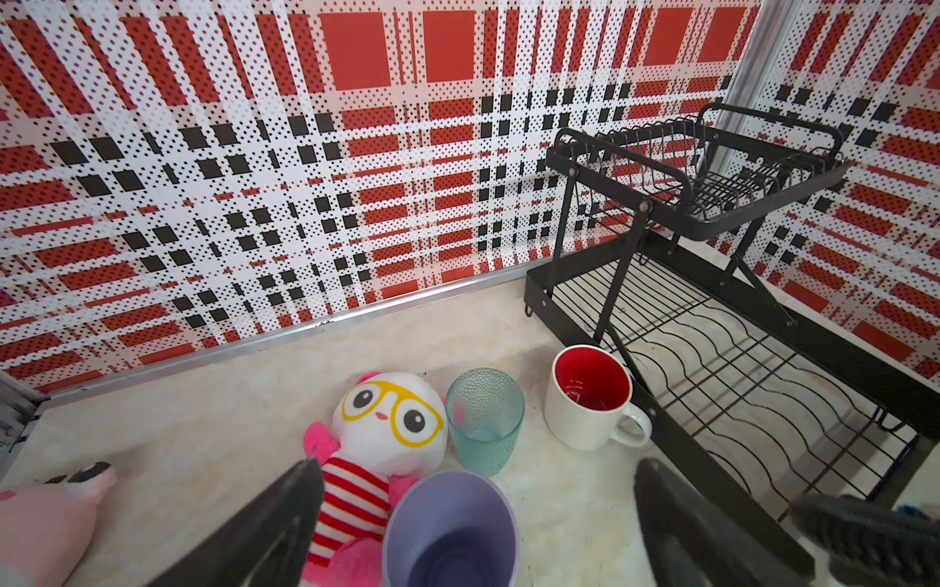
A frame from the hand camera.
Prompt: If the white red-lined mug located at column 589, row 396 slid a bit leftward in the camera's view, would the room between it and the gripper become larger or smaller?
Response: Smaller.

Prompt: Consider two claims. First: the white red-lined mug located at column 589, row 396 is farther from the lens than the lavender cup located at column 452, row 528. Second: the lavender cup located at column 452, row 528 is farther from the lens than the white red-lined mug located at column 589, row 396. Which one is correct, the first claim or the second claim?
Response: The first claim.

